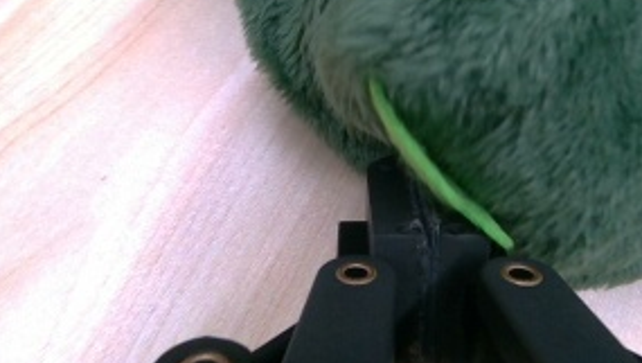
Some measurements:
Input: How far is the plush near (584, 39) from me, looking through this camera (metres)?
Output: 0.081
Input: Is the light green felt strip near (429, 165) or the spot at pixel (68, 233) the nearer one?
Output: light green felt strip near (429, 165)
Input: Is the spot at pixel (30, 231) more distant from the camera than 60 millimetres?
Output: Yep
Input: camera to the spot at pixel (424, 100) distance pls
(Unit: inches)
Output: 3.4
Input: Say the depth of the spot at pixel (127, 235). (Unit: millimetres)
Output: 118
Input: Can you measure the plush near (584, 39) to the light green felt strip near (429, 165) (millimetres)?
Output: 36
